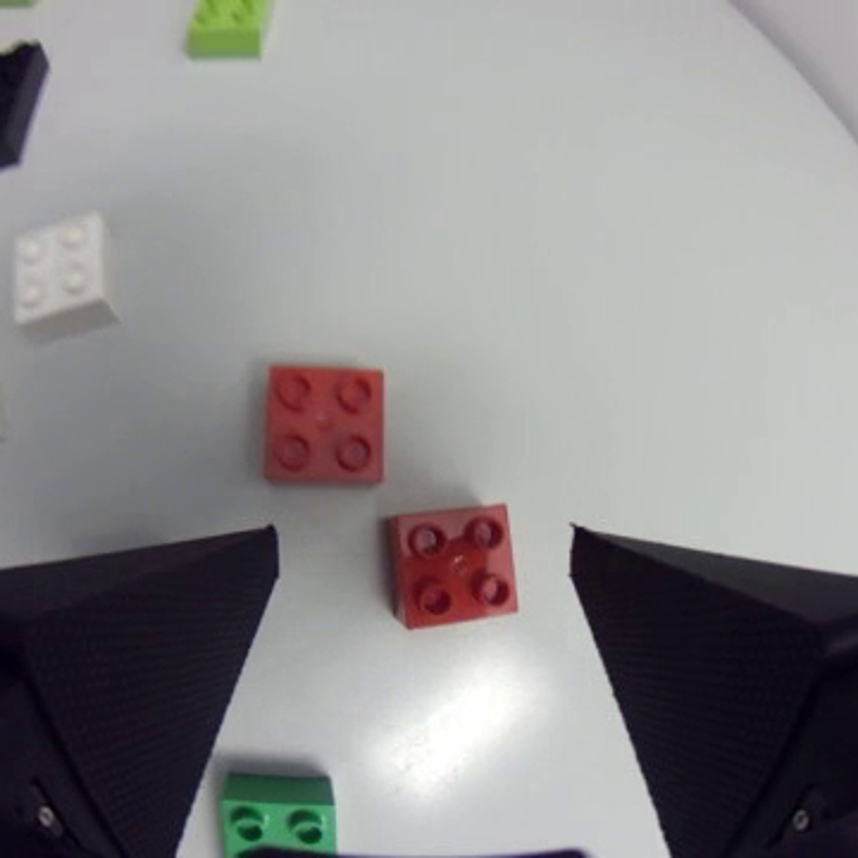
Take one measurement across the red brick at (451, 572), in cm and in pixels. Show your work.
Physical span: about 3.0 cm
Edges: (445, 511), (457, 620)
Apparent span = sqrt((457 - 445)^2 + (620 - 511)^2) = 110 px
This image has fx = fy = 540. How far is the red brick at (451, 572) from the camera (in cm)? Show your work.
Depth = focal length * physical span / apparent span = 540 * 3.0 / 110 = 14.7 cm
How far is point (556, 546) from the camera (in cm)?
16.7
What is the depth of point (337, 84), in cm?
19.5
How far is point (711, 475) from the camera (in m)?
0.188
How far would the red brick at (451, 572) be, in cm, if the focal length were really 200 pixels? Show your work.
Depth = focal length * physical span / apparent span = 200 * 3.0 / 110 = 5.5 cm
